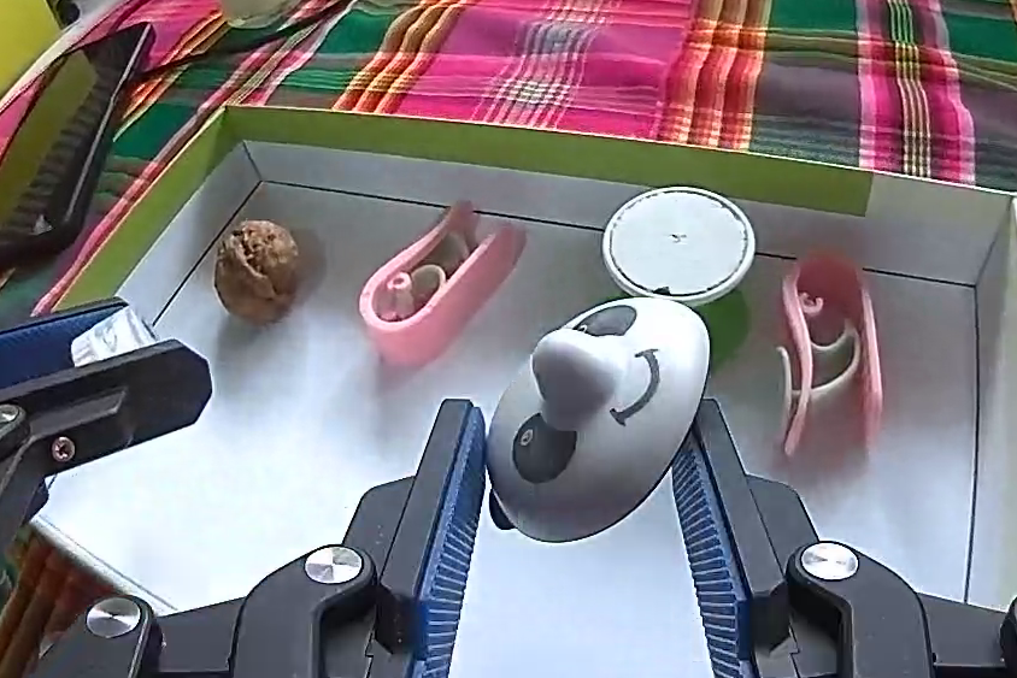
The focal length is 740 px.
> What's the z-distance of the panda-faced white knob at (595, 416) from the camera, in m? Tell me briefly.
Looking through the camera, the panda-faced white knob at (595, 416) is about 0.105 m away.
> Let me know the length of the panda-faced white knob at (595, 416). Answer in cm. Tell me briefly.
Taking its longest dimension, the panda-faced white knob at (595, 416) measures about 4.3 cm.
